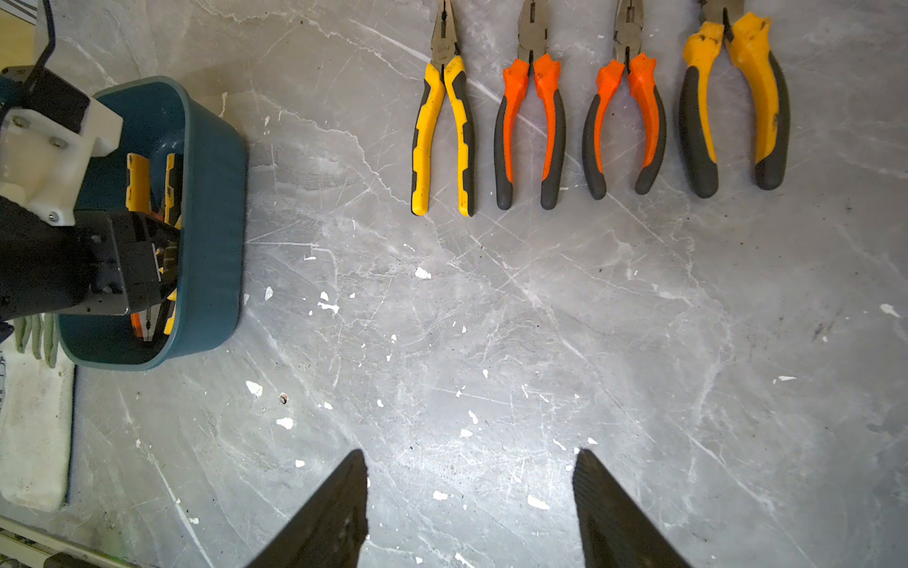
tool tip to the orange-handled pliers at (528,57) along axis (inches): 9.1
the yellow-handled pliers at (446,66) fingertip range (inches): 11.0
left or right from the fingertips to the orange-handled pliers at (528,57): right
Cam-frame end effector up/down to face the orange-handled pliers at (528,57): up
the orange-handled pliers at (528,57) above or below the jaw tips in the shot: above
